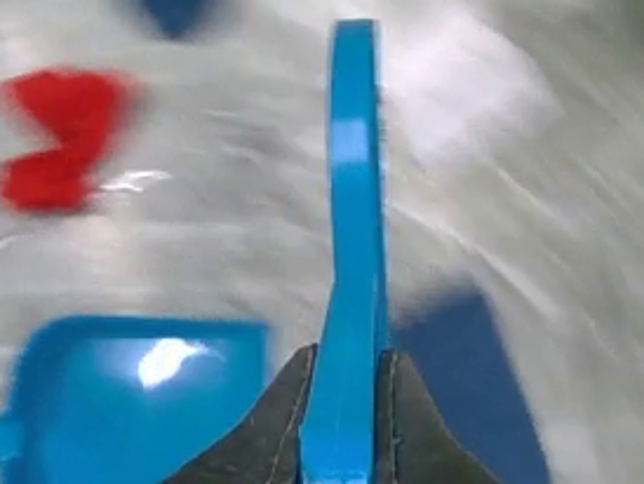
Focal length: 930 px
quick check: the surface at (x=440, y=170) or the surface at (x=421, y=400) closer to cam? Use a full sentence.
Looking at the surface at (x=440, y=170) and the surface at (x=421, y=400), the camera sits closer to the surface at (x=421, y=400).
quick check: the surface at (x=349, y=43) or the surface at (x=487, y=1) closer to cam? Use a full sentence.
Looking at the surface at (x=349, y=43) and the surface at (x=487, y=1), the camera sits closer to the surface at (x=349, y=43).
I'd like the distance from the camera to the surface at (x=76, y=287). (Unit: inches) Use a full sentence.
By my estimate, the surface at (x=76, y=287) is 17.4 inches from the camera.
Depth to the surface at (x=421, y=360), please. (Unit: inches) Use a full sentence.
From the lens, the surface at (x=421, y=360) is about 16.4 inches away.
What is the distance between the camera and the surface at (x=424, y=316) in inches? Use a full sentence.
Looking through the camera, the surface at (x=424, y=316) is about 16.5 inches away.
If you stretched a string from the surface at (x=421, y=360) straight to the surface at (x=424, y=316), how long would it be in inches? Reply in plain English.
Straight-line distance, the surface at (x=421, y=360) to the surface at (x=424, y=316): 0.8 inches.
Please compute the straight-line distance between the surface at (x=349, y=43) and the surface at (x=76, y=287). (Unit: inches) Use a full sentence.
The surface at (x=76, y=287) lies at a distance from the surface at (x=349, y=43) of about 11.9 inches.
